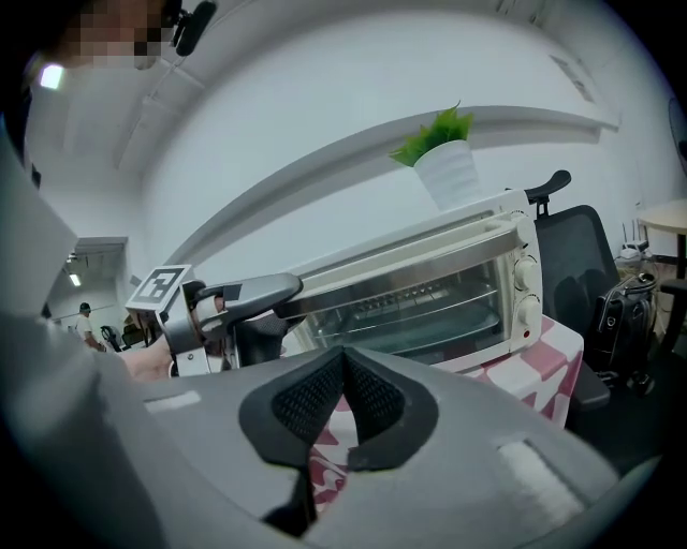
camera depth of pixel 311,411: 70 mm
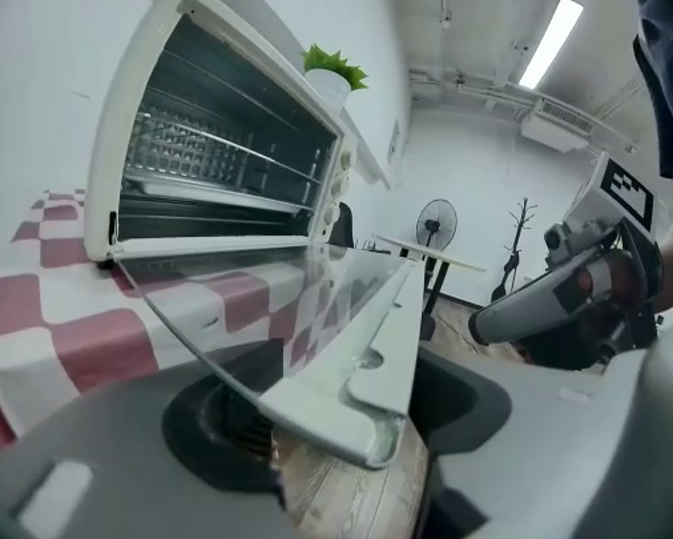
camera depth of pixel 285,115: 264 mm
